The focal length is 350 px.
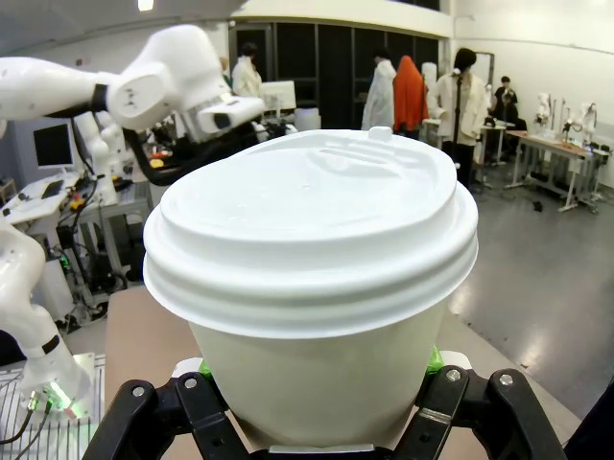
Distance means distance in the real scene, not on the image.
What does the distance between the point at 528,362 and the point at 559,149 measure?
115.21 inches

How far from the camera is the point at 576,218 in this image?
346.1cm

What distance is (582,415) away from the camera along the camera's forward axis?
1.25m

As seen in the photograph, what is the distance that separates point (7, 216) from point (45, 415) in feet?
5.91

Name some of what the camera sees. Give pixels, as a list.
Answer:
- white cup [317,288]

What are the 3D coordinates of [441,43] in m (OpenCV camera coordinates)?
(3.115, -4.491, 6.825)

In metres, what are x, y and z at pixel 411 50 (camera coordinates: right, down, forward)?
(2.286, -4.121, 6.716)

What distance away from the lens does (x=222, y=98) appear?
1.526 feet

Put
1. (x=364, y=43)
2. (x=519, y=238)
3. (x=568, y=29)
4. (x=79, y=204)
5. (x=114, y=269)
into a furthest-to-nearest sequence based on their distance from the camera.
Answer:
1. (x=364, y=43)
2. (x=568, y=29)
3. (x=519, y=238)
4. (x=114, y=269)
5. (x=79, y=204)

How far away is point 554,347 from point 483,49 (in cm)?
657.2

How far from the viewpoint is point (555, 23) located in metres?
4.16

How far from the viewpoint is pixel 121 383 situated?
0.59 m

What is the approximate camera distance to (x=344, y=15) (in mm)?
5735

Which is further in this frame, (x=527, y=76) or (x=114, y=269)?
(x=527, y=76)

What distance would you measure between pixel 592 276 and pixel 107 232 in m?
3.87

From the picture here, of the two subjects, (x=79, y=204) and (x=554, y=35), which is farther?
(x=554, y=35)

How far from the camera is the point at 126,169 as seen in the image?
8.701ft

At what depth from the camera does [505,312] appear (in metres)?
2.12
